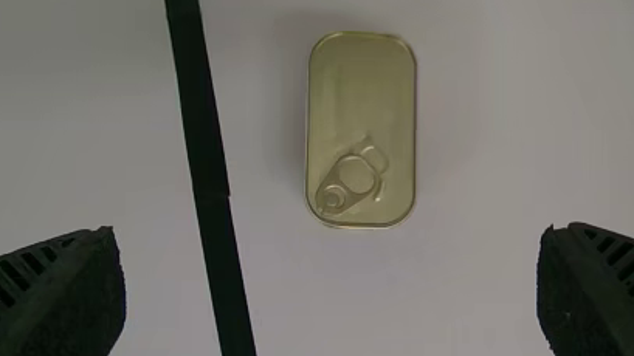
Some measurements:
- Is the can @ (361, 71) more than 0.12 m in width? Write 1 for yes and 0 for no.
- 0
- How long would the can @ (361, 71) be if I held it up to a ruler (m)? Tell me briefly.
- 0.099 m.
